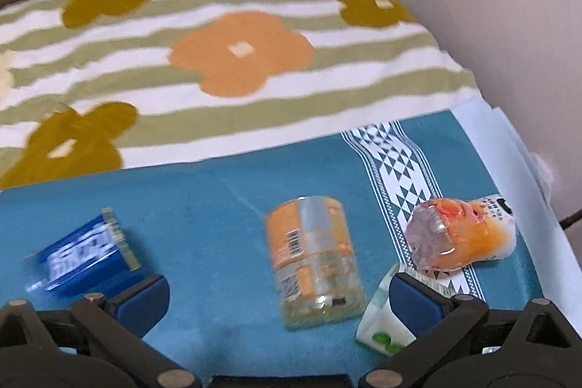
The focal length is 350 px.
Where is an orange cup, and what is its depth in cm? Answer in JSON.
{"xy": [310, 258], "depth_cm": 22.3}
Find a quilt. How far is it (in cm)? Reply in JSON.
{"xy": [202, 26], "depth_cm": 72.0}
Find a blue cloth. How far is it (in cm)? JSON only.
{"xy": [211, 211], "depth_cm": 29.9}
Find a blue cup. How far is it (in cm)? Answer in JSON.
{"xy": [86, 253], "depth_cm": 20.6}
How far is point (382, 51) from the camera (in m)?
0.693
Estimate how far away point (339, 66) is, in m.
0.674
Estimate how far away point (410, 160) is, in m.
0.342
